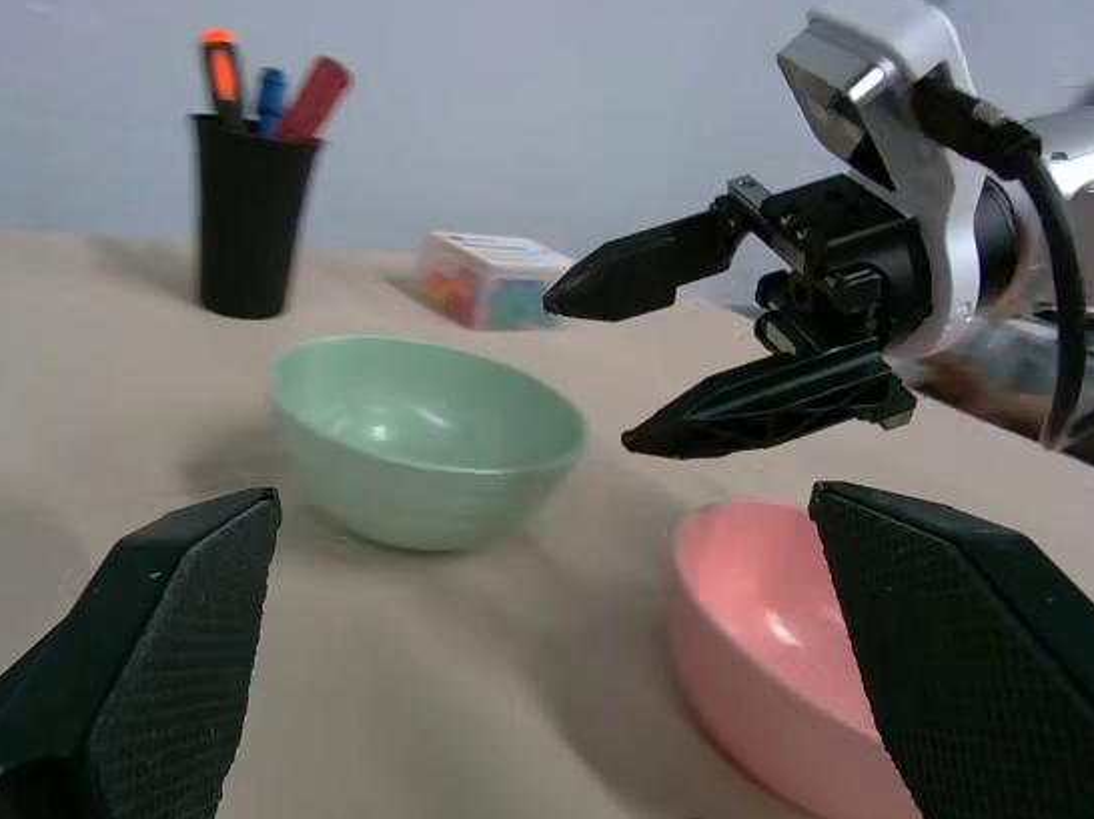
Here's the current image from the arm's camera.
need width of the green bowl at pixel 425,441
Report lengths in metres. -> 0.107 m
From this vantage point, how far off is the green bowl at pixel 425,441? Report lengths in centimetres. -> 37.3 cm
